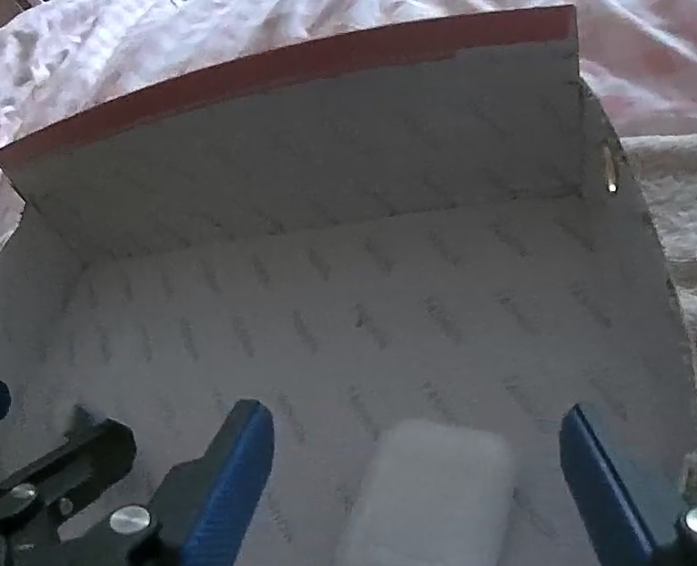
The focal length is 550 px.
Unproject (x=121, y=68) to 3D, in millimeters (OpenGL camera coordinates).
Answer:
(-228, 207, -476)

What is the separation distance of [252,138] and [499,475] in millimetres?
156

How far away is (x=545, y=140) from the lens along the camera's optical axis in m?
0.191

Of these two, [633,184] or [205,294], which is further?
[205,294]

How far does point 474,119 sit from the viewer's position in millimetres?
190

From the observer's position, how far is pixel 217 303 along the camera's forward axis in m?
0.240

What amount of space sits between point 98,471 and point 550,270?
170 mm

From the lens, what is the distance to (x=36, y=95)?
1.909ft

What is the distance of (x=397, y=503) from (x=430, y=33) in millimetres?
145

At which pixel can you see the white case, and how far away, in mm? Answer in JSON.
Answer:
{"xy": [427, 520], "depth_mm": 135}

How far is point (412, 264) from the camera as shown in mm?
218

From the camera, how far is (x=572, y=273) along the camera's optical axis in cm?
19.0

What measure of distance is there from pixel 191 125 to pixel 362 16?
0.712 feet

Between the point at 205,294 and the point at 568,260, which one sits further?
the point at 205,294

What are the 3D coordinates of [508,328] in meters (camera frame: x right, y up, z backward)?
(0.056, -0.016, -0.185)

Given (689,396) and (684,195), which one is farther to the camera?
(684,195)

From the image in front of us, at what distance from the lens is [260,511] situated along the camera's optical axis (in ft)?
0.561

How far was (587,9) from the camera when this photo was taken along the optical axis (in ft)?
0.959
